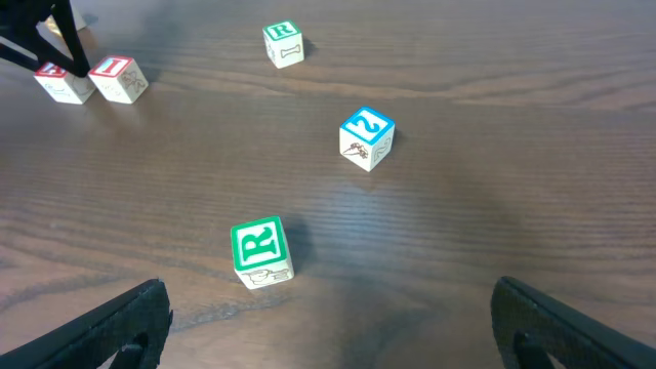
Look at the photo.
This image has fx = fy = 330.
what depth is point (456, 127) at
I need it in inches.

10.9 inches

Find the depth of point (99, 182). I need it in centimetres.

25.9 centimetres

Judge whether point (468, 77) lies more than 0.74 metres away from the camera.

No

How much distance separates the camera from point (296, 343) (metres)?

0.187 metres

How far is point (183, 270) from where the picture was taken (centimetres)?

21.5 centimetres

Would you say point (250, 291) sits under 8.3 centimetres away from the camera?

No

